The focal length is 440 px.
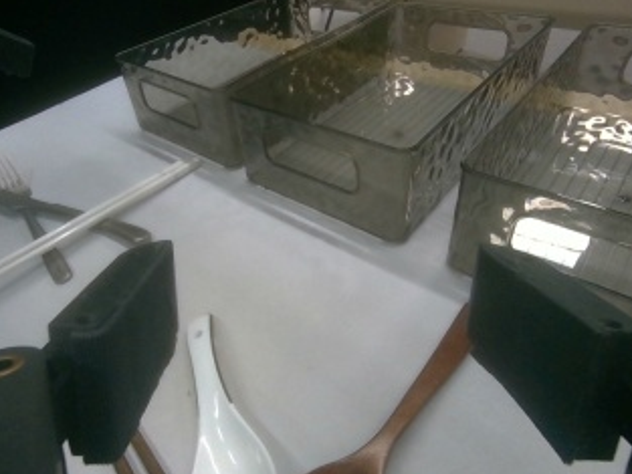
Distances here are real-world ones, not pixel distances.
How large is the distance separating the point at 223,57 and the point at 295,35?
11.4cm

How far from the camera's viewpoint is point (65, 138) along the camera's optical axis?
1.487 ft

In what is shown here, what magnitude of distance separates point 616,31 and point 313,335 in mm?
358

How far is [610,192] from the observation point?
0.333 m

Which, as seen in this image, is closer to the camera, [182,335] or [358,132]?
[182,335]

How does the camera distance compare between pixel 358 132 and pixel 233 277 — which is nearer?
pixel 233 277

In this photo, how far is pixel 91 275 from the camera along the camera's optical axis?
30.0 centimetres

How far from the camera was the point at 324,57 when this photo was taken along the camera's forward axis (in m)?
0.415

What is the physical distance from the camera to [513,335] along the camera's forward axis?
8.6 cm

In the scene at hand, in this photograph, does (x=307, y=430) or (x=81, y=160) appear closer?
(x=307, y=430)

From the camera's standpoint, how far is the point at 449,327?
25.5 centimetres

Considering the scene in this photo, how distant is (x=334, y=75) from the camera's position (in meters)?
0.437

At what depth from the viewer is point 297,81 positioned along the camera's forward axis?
0.396m

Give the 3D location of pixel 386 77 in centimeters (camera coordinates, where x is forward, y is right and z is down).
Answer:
(50.2, 7.8, -18.0)

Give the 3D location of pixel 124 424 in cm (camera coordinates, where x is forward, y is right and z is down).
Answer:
(7.1, -3.2, 3.2)

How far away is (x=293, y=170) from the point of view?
0.325 meters

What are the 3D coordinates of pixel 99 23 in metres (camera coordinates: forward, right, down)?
(0.674, -0.346, -0.343)

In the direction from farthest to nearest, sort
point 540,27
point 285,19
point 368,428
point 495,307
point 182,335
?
point 285,19, point 540,27, point 182,335, point 368,428, point 495,307

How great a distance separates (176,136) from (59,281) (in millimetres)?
180

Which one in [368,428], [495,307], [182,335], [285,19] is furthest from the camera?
[285,19]

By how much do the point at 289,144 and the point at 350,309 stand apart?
0.123m

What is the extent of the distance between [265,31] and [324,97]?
6.34 inches

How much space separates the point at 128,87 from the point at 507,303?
0.429 meters
